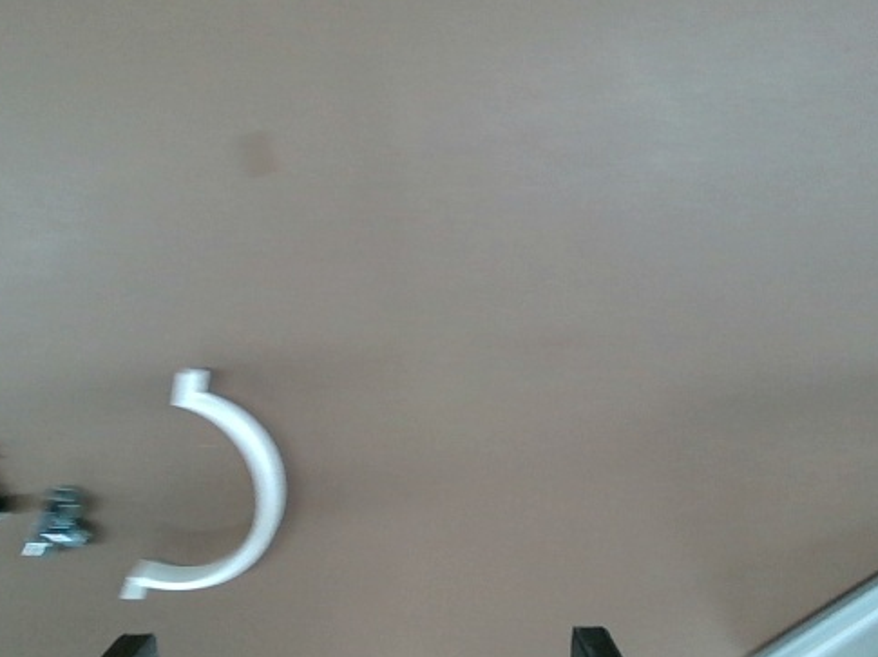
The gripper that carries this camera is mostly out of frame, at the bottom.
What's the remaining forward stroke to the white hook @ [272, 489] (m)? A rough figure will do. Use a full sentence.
Projected onto the approach axis, the distance from the fingertips to the white hook @ [272, 489] comes to 0.38 m.
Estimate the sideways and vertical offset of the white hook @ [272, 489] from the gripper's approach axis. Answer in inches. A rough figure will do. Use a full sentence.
In the gripper's own frame, pointing the fingers straight at the white hook @ [272, 489] calls for a shift of 4 in left and 2 in down.
